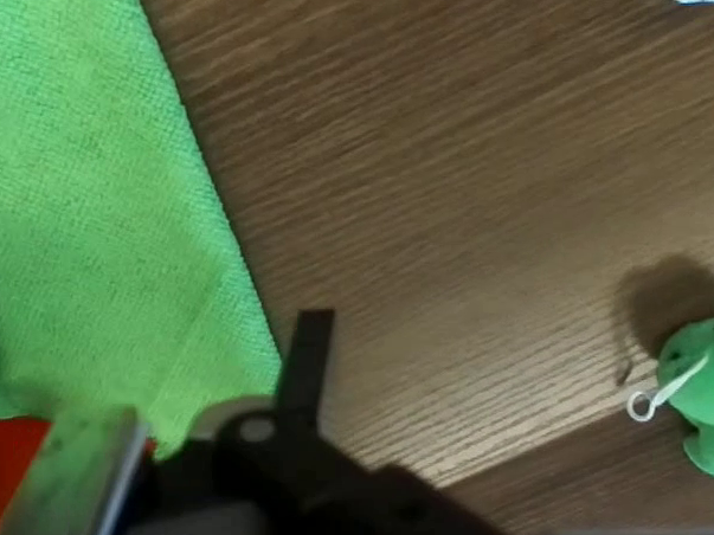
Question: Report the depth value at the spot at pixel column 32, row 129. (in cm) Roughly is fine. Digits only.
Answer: 28

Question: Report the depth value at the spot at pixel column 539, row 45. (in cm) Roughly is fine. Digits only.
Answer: 27

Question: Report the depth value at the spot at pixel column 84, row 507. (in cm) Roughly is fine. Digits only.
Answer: 10

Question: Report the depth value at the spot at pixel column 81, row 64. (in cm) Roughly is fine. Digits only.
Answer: 27

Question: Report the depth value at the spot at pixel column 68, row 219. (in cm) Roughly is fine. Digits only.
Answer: 29

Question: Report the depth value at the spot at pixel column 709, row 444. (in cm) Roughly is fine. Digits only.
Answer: 31

